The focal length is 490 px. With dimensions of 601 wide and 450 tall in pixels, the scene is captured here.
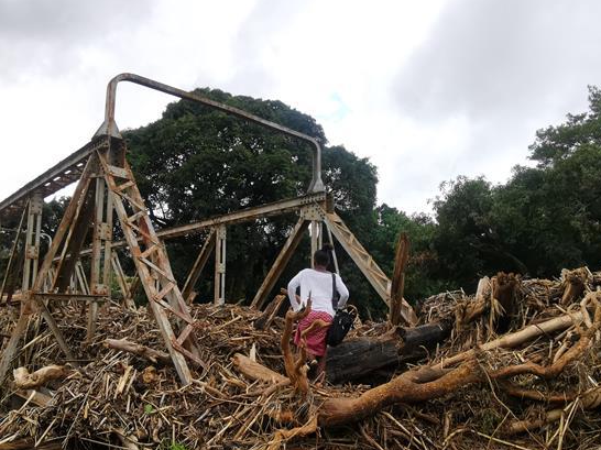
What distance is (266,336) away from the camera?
18.2 feet

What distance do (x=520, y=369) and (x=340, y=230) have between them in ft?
13.3

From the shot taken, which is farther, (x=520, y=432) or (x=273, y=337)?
(x=273, y=337)

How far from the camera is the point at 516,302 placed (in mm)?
5160

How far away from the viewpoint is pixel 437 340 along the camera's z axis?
5277mm

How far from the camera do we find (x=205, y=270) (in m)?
20.3

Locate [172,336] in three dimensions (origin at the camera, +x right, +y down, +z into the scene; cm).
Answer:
(-119, 104, 453)

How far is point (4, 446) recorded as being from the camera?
3490 millimetres

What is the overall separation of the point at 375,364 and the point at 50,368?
10.1ft

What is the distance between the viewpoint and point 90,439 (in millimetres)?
3623

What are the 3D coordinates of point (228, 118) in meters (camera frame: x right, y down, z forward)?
(-2.96, -4.37, 20.82)

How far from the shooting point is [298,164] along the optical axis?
21.1 meters

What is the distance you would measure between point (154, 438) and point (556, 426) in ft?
10.3

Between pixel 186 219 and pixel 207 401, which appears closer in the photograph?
pixel 207 401

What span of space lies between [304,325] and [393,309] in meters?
1.25

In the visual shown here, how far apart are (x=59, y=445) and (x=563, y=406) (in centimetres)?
400

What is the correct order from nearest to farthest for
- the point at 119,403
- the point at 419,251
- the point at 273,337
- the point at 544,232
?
the point at 119,403, the point at 273,337, the point at 544,232, the point at 419,251

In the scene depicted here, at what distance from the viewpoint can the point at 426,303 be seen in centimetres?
624

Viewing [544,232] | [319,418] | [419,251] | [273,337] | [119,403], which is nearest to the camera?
[319,418]

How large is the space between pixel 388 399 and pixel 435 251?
54.2 feet

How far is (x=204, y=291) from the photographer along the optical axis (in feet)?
66.4

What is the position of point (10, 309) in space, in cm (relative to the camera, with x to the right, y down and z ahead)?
(-467, 139, 798)
